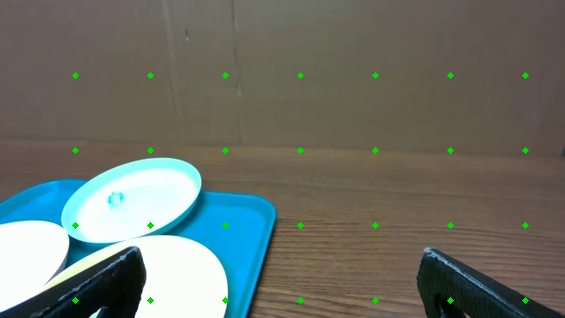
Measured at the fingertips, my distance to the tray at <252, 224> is 30.2 cm.
